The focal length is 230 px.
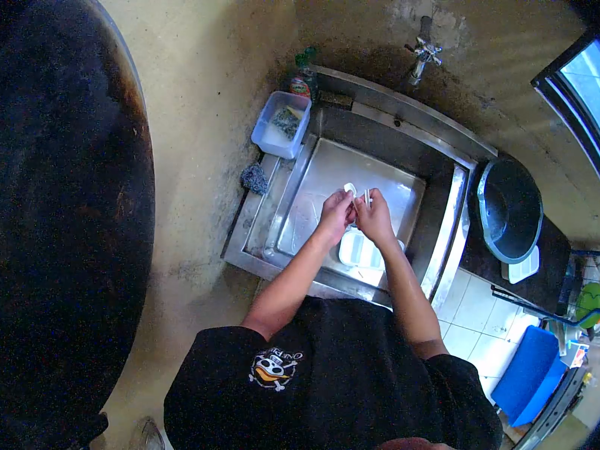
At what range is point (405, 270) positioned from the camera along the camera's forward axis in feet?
1.33

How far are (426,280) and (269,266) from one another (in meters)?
0.47

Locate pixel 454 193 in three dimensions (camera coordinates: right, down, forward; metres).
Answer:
(0.498, -0.105, 0.618)

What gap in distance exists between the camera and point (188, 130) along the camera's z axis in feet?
1.08

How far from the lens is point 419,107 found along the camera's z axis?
0.55m

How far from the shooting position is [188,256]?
0.48 metres

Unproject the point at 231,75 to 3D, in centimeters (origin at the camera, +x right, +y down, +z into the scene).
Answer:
(-12.7, -28.2, 35.1)

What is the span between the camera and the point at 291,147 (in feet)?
1.96

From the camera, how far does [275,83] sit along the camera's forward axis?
539mm

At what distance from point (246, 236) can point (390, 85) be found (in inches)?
23.82

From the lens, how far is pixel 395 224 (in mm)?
839

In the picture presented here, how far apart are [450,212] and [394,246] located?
1.177ft

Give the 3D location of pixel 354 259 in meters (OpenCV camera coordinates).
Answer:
(0.203, 0.127, 0.835)

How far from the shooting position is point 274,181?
25.59 inches

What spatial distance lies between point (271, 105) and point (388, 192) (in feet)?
1.77

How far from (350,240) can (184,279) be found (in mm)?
567

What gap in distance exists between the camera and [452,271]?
1.921ft

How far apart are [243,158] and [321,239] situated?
0.30m
